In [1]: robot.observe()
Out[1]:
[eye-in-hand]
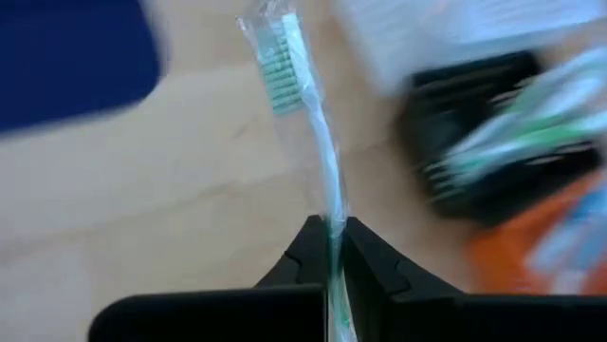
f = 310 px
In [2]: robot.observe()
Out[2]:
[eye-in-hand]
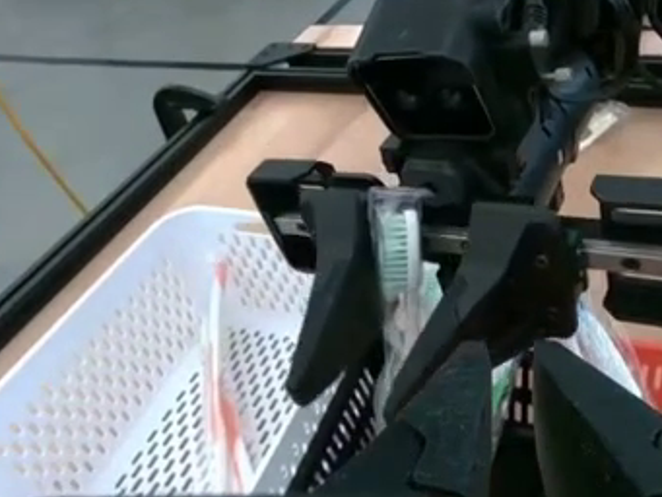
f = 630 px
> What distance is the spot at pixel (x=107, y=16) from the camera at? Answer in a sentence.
The camera is 3932 mm from the spot at pixel (x=107, y=16).
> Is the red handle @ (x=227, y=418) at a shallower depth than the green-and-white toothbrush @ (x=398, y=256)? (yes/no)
No.
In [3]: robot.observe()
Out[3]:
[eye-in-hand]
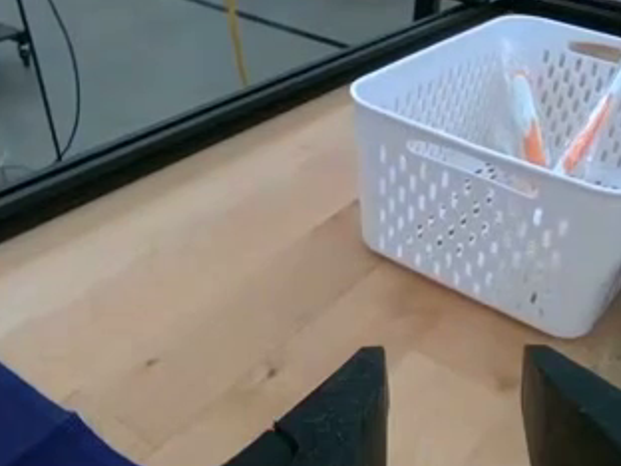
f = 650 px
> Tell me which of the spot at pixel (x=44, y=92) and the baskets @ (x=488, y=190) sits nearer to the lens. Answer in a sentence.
The baskets @ (x=488, y=190) are closest.
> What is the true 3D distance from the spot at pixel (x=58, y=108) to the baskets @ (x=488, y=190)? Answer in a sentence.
It comes to 2509 mm.
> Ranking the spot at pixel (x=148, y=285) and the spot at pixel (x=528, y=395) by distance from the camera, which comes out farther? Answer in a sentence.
That's the spot at pixel (x=148, y=285).
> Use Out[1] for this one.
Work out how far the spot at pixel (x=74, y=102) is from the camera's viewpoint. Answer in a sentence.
I'd say 192 mm.
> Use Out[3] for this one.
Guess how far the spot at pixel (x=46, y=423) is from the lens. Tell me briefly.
Approximately 248 mm.
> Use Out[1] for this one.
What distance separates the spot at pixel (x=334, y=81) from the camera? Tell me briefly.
Looks like 254 mm.
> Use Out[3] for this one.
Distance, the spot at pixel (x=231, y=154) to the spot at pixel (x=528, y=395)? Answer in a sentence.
I get 350 mm.
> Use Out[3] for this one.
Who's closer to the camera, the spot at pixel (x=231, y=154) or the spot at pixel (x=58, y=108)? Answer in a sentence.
The spot at pixel (x=231, y=154) is the nearer one.
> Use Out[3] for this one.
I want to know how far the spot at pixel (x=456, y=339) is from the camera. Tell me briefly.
Somewhere near 284 mm.
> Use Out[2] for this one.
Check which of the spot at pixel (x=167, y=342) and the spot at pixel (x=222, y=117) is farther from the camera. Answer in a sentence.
The spot at pixel (x=222, y=117) is more distant.
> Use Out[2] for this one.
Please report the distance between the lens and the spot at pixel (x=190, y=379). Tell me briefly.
408 mm.
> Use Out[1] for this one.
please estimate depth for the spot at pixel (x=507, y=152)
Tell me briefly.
231 mm or so.
